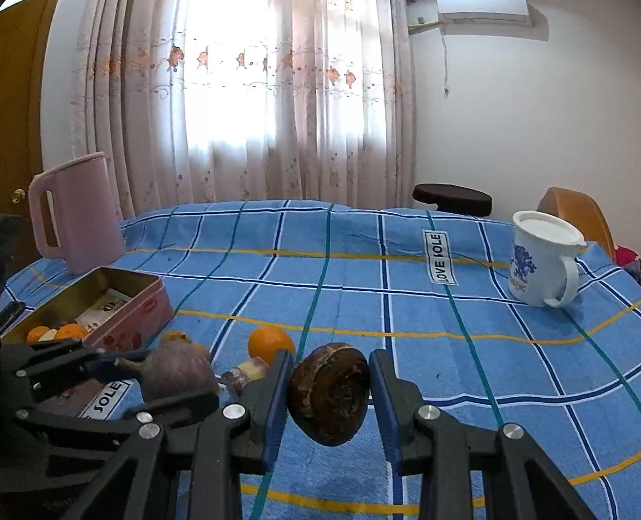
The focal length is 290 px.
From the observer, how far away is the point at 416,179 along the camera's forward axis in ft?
8.011

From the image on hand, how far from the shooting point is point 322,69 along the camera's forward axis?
1.414 m

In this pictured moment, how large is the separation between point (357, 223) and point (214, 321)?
24.0 cm

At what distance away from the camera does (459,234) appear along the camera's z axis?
0.377 meters

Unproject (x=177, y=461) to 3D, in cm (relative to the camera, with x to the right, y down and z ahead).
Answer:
(-4.0, 5.4, 5.7)

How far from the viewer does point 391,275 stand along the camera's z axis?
1.161 feet

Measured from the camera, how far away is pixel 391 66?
1840 mm

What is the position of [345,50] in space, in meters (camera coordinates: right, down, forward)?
(0.154, -1.394, 1.522)

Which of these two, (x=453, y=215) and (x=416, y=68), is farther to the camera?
(x=416, y=68)

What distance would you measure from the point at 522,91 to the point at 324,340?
8.277 ft

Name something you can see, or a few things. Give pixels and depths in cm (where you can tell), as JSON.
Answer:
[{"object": "pink jug", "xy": [75, 209]}, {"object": "dark brown ridged fruit", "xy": [330, 394], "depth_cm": 9.9}, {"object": "white mug", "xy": [543, 261], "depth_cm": 25.1}]

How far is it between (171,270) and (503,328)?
1.457 ft

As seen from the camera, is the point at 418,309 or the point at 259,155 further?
the point at 259,155

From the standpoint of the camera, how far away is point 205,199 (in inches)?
47.56

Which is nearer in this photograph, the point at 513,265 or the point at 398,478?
the point at 398,478

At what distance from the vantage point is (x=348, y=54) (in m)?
1.545

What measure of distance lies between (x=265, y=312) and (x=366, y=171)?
1.946 metres

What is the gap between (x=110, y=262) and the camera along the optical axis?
1.456ft
